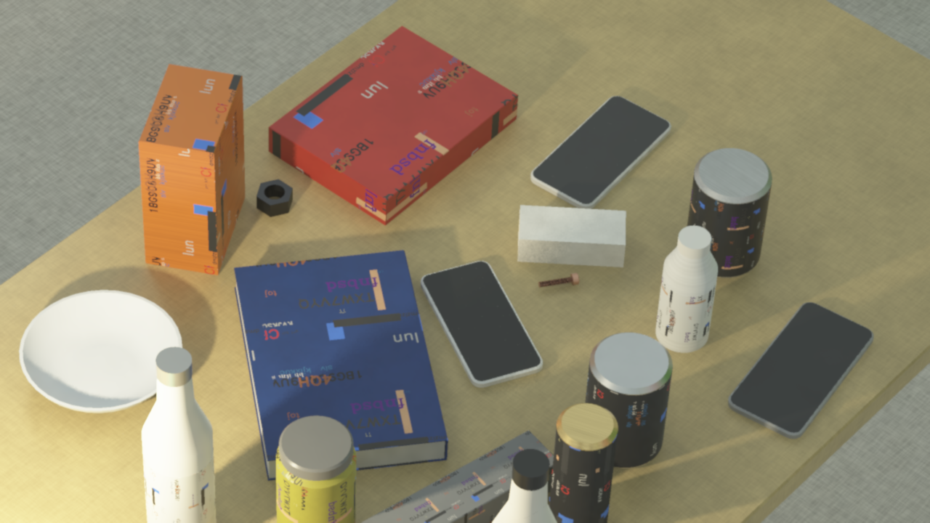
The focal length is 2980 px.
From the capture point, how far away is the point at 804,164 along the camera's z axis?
9.785 ft

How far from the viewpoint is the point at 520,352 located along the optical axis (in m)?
2.783

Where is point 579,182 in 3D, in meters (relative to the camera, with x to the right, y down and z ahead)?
(0.113, -0.078, 2.941)

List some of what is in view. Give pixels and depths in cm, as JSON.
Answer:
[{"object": "book", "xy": [341, 355], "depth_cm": 274.5}, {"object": "box", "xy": [192, 168], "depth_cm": 274.8}]

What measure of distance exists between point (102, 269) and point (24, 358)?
15.6 centimetres

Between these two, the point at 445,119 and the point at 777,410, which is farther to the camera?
the point at 445,119

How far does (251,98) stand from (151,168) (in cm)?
130.8

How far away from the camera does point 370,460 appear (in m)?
2.684

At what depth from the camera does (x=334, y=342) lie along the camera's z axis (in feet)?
9.042

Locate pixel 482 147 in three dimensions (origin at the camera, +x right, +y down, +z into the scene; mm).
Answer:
(17, -114, 2981)

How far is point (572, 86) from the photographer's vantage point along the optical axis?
10.000 feet

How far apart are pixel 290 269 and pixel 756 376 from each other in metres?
0.450

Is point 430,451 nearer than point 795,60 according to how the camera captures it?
Yes

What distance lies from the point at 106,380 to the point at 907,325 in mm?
759

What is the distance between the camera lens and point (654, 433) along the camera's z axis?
267.5 centimetres

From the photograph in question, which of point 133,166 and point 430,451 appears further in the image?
point 133,166

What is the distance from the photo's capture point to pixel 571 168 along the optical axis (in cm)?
295.5

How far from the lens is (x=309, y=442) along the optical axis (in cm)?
255.4
